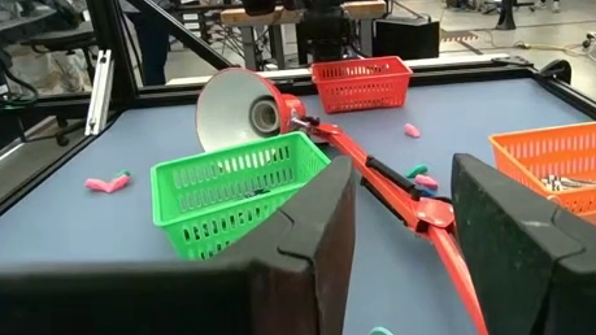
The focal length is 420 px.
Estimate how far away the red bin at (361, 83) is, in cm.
65.0
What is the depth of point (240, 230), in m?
0.35
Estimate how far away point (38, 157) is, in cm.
256.3
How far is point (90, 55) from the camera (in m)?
3.06
